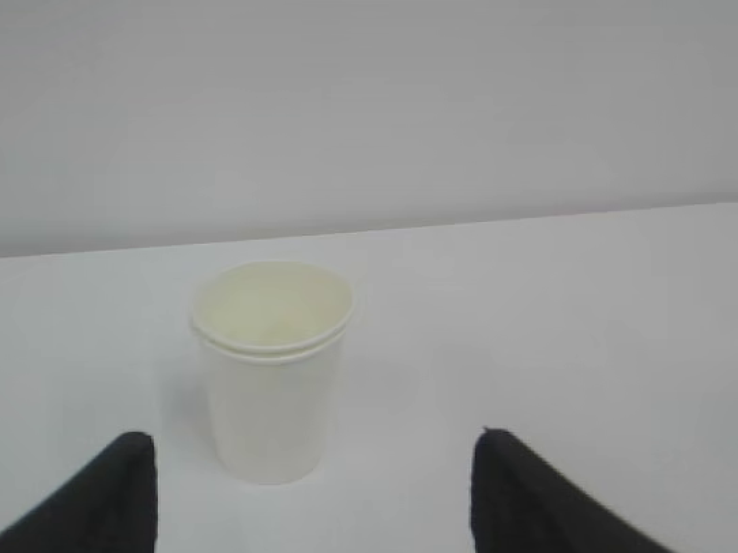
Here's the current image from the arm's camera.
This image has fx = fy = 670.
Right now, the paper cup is 20.1 centimeters from the gripper tips.
